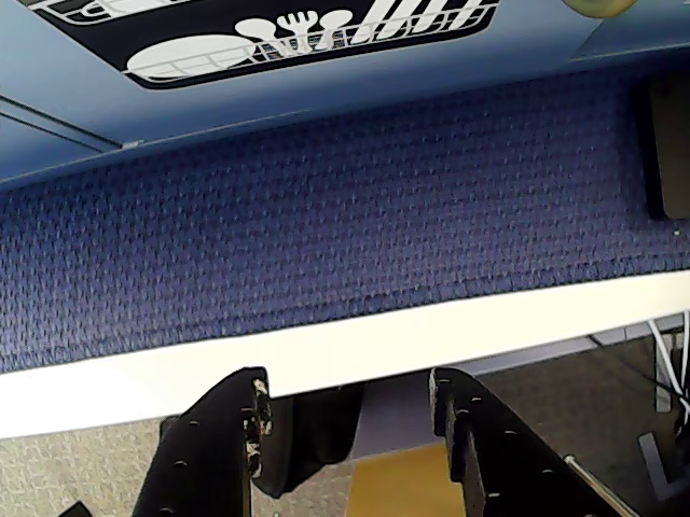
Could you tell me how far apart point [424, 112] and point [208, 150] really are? Close to 10.0 centimeters.
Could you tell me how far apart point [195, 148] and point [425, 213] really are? Close to 10.9 centimeters.
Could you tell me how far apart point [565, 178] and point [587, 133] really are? Close to 2.3 centimeters.
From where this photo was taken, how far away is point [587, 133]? 32.1 centimeters.
